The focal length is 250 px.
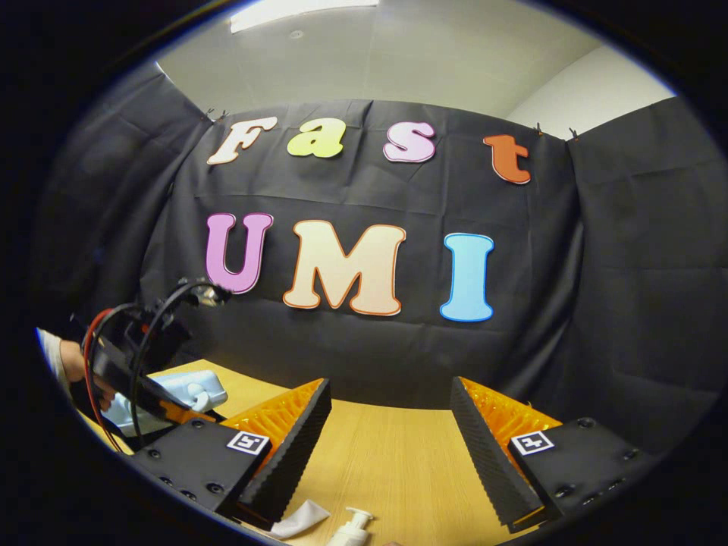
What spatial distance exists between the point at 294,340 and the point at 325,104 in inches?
48.09

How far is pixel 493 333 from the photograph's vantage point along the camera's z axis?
0.691 m

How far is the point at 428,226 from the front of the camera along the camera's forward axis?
2.584 ft

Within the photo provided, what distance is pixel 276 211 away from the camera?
814 millimetres

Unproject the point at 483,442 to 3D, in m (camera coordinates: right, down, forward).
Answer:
(0.047, 0.081, 0.069)

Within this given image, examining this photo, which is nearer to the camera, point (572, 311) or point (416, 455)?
point (416, 455)

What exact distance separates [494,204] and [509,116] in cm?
247.5

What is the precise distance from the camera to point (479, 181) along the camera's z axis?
31.13 inches

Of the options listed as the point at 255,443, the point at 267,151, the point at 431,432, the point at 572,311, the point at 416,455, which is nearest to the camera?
the point at 255,443

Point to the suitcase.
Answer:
[193, 388]

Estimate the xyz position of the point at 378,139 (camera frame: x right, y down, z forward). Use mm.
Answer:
(43, -621, 869)

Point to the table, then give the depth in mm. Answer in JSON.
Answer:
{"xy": [378, 454], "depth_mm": 421}

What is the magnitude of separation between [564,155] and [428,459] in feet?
4.805

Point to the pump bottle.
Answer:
[354,527]

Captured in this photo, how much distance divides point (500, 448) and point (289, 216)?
867 millimetres

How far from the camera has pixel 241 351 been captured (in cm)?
76.9

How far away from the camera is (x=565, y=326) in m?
0.680

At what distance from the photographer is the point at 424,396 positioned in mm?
687

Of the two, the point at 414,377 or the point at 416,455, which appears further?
the point at 414,377

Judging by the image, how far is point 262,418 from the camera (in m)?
0.092
